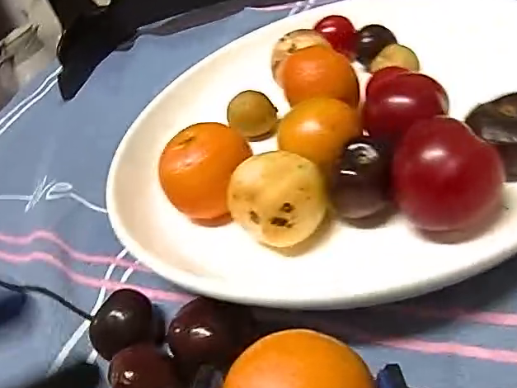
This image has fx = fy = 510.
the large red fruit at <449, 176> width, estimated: 4.0 centimeters
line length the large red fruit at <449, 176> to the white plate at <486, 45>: 14.5 centimeters
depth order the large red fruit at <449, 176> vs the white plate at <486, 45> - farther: the white plate
